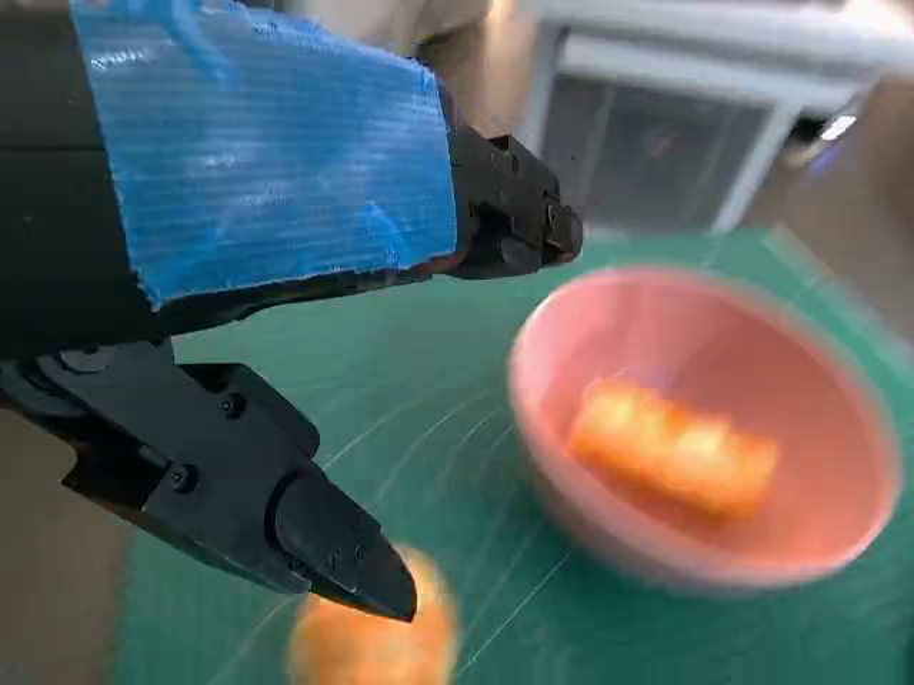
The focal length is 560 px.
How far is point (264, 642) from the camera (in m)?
0.278
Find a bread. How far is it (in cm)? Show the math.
Location: (671, 445)
Endpoints: (580, 407), (767, 488)
Span in the image = sqrt((767 - 580)**2 + (488 - 407)**2) = 204 px
Actual span ~ 10.4 cm
Distance = focal length * actual span / span in the image = 560 * 10.4 / 204 = 28.5 cm
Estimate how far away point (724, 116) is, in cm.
109.7
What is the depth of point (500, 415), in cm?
39.5
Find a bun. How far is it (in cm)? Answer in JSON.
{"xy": [373, 644], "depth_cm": 23.7}
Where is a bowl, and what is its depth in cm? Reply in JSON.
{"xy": [817, 414], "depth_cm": 32.1}
